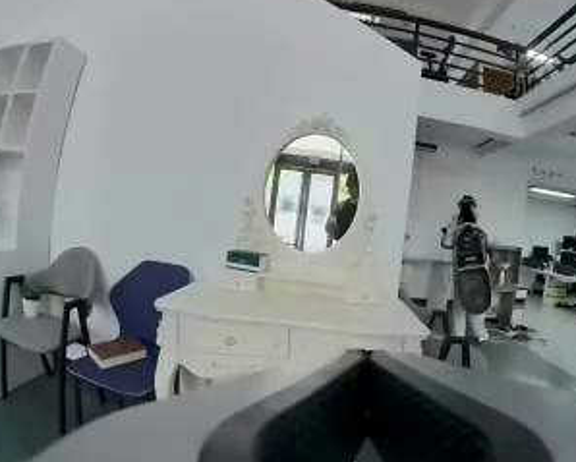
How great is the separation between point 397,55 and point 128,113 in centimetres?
143.2

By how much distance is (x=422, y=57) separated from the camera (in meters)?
2.73

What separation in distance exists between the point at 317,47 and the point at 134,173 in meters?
1.11

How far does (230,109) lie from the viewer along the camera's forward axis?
136.3 centimetres

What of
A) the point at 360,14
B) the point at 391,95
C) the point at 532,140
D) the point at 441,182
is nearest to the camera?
the point at 391,95

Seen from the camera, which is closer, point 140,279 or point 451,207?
point 140,279

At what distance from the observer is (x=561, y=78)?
69.74 inches

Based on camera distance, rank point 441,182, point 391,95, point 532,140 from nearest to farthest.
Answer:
point 391,95 → point 532,140 → point 441,182

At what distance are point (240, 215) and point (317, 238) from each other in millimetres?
372

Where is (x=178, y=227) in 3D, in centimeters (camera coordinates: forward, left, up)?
(142.4, 52.8, 1.6)

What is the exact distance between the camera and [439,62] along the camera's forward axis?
2.70 meters

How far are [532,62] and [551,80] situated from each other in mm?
883

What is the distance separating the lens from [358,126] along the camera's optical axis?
1286 mm

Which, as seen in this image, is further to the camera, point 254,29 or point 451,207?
point 451,207

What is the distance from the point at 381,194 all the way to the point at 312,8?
1061mm

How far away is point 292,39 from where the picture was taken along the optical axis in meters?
1.32

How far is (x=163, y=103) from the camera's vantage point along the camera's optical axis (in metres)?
1.42

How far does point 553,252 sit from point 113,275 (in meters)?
6.37

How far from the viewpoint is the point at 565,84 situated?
67.95 inches

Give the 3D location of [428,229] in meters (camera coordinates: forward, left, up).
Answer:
(3.569, -1.855, 0.015)

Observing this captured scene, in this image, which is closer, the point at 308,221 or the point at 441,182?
the point at 308,221

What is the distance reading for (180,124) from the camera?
4.614ft

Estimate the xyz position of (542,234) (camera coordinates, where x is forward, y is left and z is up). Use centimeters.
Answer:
(405.1, -461.0, -12.6)
